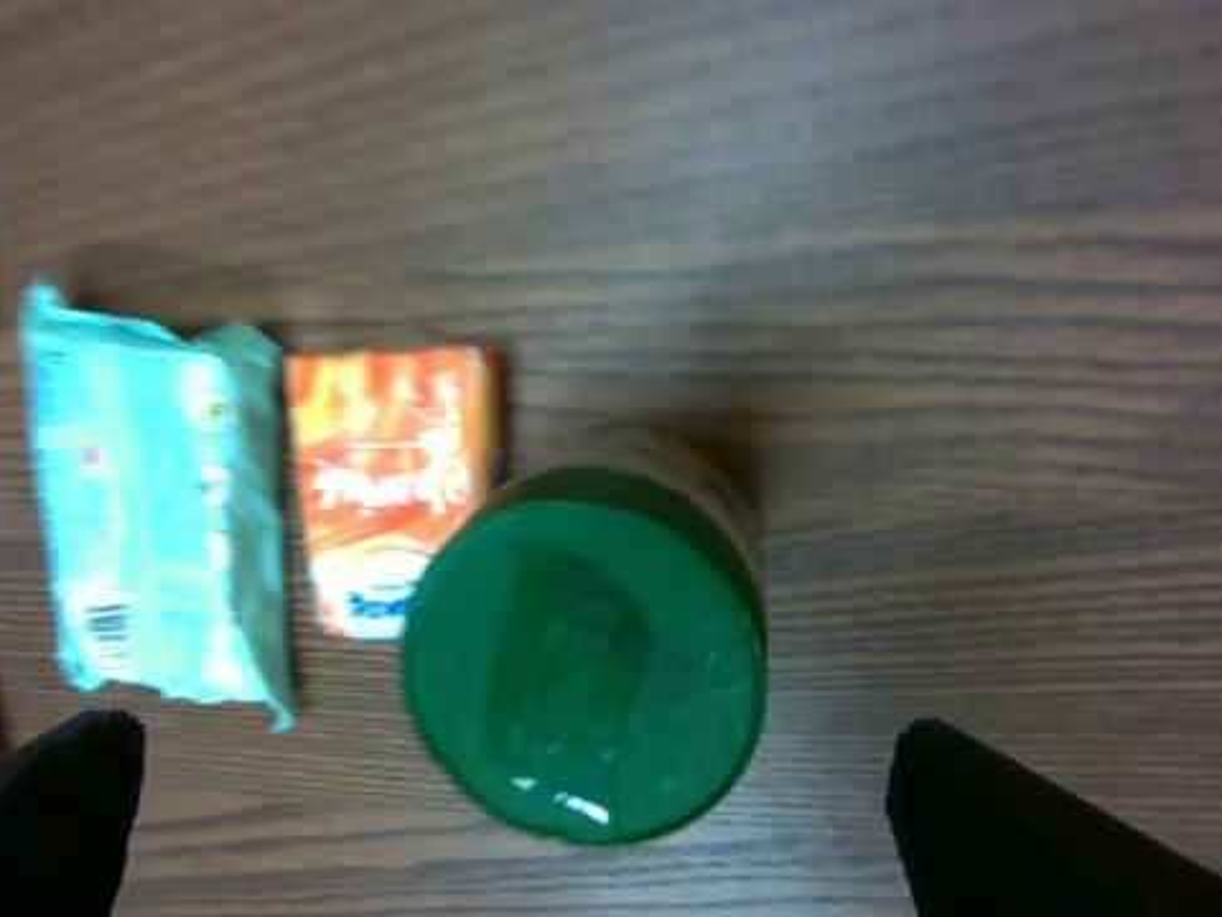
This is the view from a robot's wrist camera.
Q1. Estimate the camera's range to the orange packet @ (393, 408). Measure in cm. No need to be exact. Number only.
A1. 20

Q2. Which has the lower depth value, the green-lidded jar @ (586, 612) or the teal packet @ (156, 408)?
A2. green-lidded jar

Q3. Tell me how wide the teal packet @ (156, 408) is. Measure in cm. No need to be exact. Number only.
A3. 7

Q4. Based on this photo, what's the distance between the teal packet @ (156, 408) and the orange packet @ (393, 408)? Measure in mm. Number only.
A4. 66

